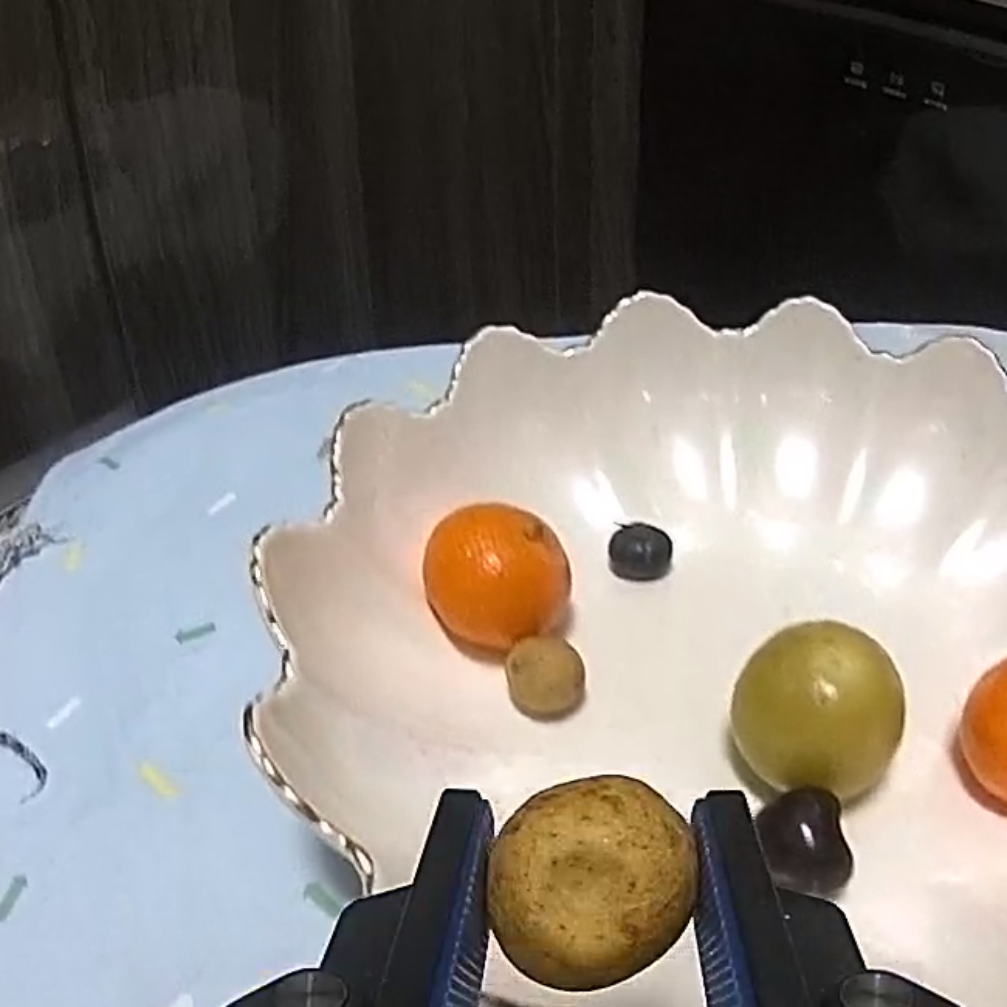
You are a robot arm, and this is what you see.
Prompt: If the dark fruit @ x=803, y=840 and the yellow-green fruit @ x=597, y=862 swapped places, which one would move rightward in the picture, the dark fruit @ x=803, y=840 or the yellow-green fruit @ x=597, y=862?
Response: the yellow-green fruit

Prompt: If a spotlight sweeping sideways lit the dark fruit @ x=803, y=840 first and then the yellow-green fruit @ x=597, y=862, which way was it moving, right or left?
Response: left

